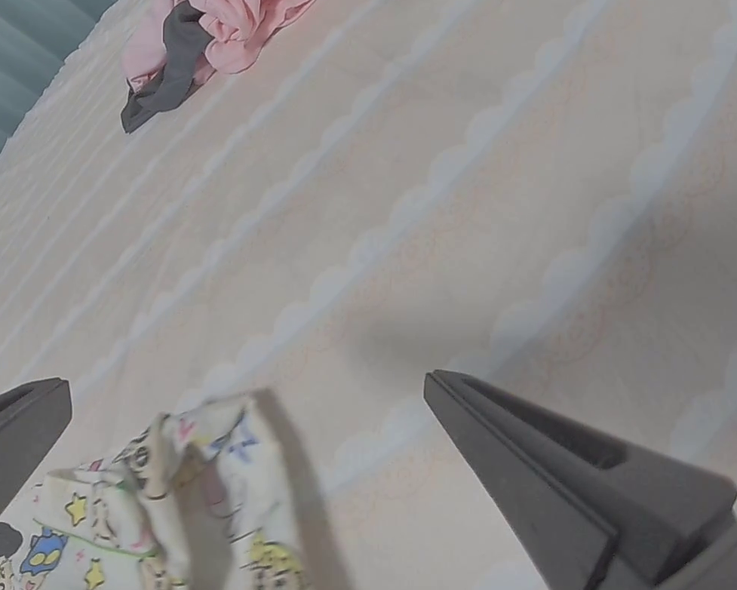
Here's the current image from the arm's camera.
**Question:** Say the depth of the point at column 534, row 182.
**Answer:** ~18.0 centimetres

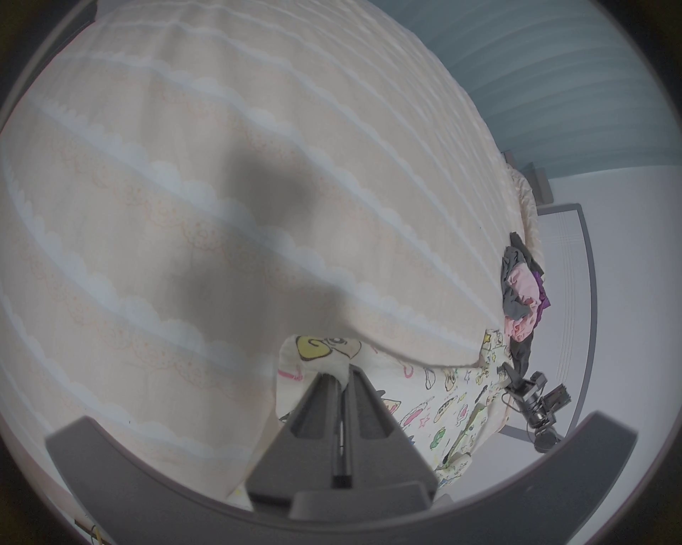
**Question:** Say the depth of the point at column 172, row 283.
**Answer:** ~8.1 centimetres

